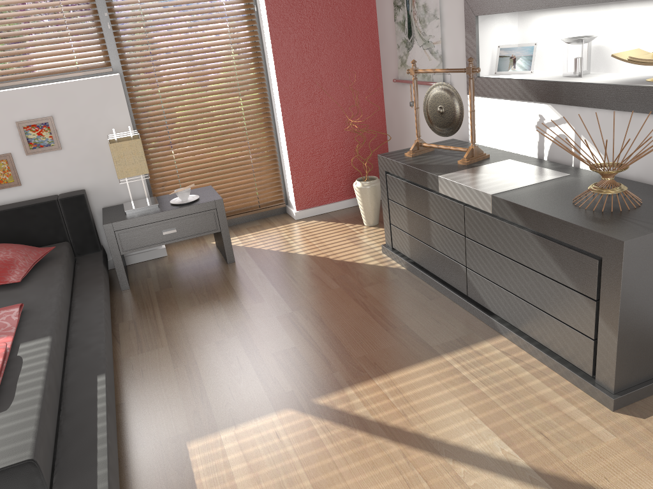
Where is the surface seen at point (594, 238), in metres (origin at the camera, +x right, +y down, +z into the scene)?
(0.86, -0.02, 1.81)

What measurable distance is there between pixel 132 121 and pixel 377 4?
1.88 meters

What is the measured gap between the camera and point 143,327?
290 cm

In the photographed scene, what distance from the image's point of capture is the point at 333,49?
3962 mm

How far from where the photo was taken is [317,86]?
3998mm

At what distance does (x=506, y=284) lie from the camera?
7.65ft

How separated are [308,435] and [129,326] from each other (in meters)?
1.37

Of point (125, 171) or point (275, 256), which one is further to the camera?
point (275, 256)

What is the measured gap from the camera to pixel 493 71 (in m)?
3.09

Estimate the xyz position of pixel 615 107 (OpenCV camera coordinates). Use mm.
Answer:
(1162, -553, 2277)

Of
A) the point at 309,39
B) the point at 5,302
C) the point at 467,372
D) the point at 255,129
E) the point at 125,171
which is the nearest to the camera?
the point at 467,372

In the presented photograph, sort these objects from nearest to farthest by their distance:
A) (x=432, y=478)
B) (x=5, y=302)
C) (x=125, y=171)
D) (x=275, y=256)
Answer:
(x=432, y=478) < (x=5, y=302) < (x=125, y=171) < (x=275, y=256)

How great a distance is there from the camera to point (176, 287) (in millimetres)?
3330

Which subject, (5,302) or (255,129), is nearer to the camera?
(5,302)

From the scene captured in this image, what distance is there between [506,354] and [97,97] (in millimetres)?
2745

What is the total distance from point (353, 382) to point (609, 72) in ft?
5.97

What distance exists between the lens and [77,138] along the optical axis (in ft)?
11.3

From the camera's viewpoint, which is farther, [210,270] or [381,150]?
[381,150]

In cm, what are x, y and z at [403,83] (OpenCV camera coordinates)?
(53, -111, 388)

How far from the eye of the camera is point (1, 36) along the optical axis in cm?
338

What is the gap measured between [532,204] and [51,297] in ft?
7.04

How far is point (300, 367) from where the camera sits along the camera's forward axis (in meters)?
2.38

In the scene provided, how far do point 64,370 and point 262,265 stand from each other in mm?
1428
